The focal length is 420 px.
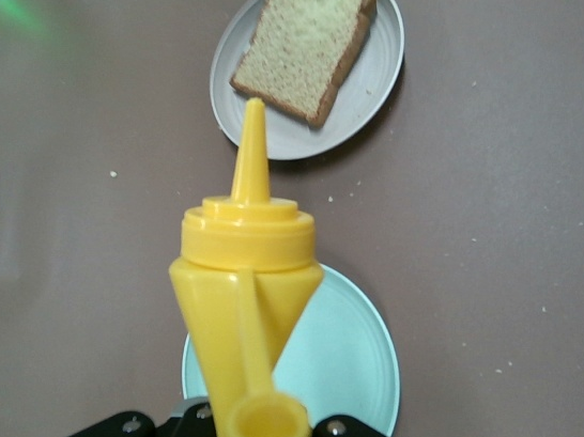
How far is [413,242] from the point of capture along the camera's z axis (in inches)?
13.73

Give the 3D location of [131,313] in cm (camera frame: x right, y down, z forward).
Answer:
(-17.9, 10.6, 44.8)

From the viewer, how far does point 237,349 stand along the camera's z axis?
105mm

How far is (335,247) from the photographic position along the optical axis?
0.37 metres

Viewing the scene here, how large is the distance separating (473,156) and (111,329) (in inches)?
16.08

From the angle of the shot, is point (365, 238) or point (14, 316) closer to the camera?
point (365, 238)

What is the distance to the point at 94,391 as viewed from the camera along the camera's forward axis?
0.45m

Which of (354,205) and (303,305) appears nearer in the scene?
(303,305)

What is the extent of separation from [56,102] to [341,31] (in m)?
0.43

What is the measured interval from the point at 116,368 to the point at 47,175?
0.29 metres

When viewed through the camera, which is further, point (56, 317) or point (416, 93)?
point (56, 317)

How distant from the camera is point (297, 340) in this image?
1.191ft

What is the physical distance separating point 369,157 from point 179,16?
0.32m

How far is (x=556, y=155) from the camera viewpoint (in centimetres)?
32.3

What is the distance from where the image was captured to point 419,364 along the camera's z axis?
12.81 inches

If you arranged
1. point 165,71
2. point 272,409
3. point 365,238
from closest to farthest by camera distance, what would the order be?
point 272,409 < point 365,238 < point 165,71

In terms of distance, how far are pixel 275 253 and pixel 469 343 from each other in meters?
0.27

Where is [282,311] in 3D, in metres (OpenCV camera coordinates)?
(-0.002, 0.025, 0.111)

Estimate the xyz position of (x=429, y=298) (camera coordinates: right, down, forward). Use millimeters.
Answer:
(110, 65, 334)

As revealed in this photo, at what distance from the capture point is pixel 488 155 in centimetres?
34.2

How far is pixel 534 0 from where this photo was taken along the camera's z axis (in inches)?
14.00

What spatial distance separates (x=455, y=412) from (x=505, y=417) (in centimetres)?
3.4

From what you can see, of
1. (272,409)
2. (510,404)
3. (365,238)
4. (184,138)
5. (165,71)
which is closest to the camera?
(272,409)
